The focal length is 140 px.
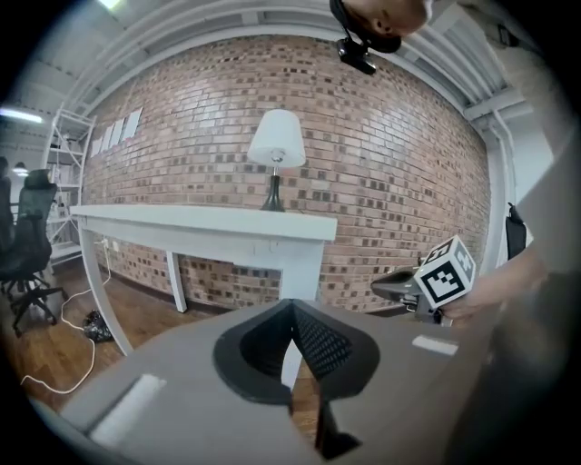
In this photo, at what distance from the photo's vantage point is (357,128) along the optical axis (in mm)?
697

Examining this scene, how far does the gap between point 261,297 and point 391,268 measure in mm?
933

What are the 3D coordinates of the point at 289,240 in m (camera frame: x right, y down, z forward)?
(-0.001, 0.011, 0.175)

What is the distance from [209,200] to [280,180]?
0.440 meters

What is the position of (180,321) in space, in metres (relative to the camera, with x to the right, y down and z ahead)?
(-0.744, 0.611, 0.684)

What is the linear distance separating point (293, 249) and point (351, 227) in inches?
28.22

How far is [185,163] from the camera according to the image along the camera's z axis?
27.27 inches

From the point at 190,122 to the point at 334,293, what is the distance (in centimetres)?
151.6

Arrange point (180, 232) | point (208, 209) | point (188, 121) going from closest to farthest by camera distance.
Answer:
point (208, 209)
point (180, 232)
point (188, 121)

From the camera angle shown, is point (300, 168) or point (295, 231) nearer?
point (295, 231)

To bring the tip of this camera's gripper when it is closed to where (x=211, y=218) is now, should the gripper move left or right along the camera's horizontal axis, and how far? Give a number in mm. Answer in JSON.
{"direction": "left", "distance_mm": 97}

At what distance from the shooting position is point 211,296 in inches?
32.22

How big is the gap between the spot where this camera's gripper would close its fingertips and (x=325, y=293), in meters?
0.847

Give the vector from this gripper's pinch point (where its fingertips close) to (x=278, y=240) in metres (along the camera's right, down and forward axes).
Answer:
(-0.023, -0.042, 0.065)

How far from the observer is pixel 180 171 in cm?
69.7

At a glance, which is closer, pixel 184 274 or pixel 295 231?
pixel 295 231

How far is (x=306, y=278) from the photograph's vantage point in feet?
0.602

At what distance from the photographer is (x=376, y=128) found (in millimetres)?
698

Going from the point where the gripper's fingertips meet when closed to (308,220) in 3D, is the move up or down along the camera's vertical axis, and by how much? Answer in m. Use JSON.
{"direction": "up", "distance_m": 0.066}

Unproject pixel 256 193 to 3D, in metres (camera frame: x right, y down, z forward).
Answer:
(-0.185, -0.212, 0.742)

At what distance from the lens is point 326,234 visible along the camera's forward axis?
5.79 inches

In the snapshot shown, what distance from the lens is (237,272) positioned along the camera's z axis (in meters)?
0.799

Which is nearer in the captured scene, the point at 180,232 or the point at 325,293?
the point at 180,232

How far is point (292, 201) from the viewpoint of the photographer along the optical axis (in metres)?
0.754

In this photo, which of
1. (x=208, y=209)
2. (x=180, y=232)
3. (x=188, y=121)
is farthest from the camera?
(x=188, y=121)

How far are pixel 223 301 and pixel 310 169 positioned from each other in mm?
1011

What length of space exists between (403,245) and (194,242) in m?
1.163
